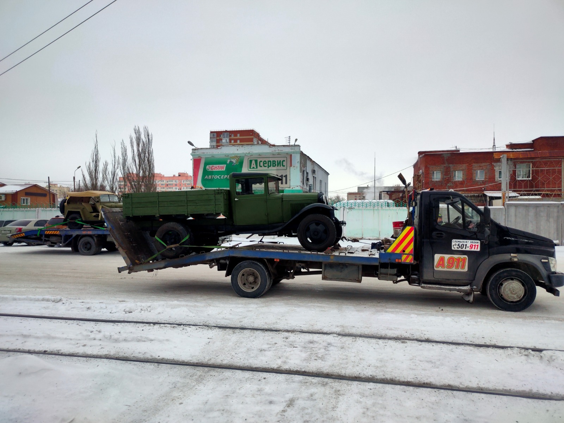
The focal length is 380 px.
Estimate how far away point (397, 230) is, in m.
8.430
